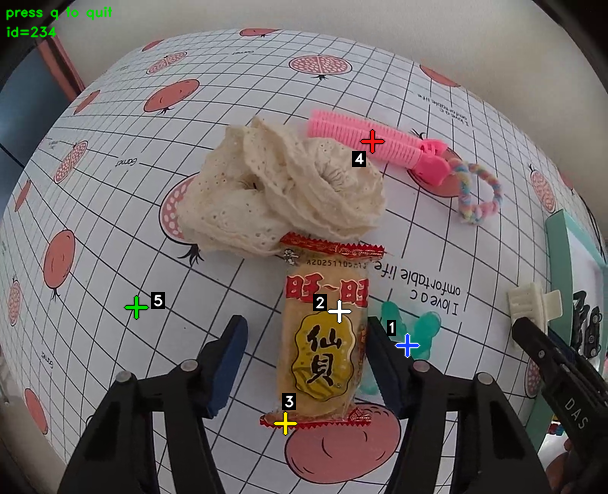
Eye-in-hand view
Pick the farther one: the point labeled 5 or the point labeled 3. point labeled 5
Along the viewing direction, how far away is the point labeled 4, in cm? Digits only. 13.7
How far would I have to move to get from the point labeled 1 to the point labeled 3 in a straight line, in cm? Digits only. 7.5
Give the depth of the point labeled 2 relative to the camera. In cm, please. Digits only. 10.0
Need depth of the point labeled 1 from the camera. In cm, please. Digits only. 11.3
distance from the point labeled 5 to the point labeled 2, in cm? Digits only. 12.8
